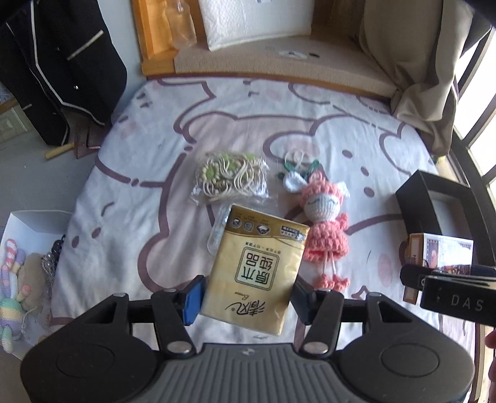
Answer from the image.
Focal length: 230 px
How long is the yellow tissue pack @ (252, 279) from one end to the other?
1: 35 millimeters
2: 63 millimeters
2
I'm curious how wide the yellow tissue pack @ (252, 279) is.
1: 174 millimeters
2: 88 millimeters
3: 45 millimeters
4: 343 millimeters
3
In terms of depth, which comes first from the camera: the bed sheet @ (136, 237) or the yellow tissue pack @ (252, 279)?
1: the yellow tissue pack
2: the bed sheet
1
